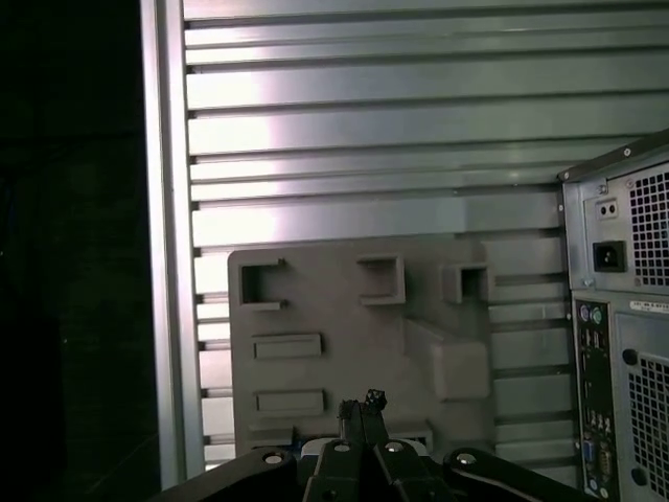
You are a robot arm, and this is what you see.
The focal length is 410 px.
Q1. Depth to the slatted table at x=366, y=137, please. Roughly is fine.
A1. 356 mm.

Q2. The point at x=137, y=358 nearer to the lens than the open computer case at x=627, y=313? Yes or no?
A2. No.

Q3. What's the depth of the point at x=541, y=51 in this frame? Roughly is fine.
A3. 362 mm.

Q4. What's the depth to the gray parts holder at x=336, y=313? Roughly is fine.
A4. 345 mm.

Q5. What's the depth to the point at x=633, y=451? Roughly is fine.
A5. 284 mm.

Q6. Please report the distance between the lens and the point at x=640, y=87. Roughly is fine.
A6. 362 mm.

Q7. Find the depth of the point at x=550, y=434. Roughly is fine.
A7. 352 mm.

